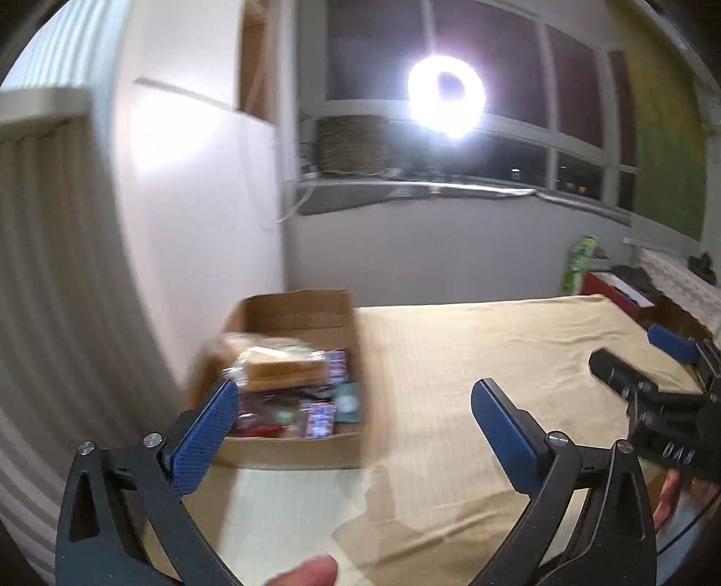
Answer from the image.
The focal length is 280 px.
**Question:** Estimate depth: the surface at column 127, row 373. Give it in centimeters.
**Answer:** 26 centimeters

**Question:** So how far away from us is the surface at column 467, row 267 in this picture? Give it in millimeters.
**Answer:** 881 millimeters

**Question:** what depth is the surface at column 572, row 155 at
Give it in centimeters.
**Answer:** 128 centimeters

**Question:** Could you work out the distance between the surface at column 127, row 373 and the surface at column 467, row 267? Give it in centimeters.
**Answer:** 94 centimeters

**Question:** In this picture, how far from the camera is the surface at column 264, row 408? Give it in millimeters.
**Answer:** 256 millimeters

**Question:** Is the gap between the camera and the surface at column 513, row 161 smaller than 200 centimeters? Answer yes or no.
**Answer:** yes

